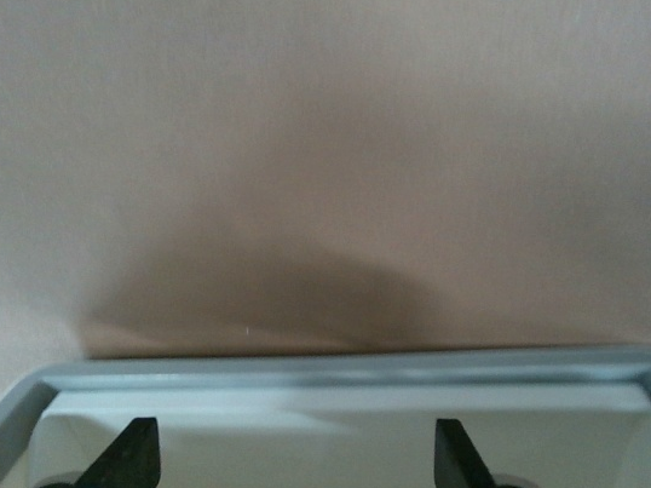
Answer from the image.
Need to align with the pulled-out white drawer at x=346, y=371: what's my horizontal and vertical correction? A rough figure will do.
Right 18 mm and up 17 mm

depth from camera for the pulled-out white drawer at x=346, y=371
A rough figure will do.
194 mm

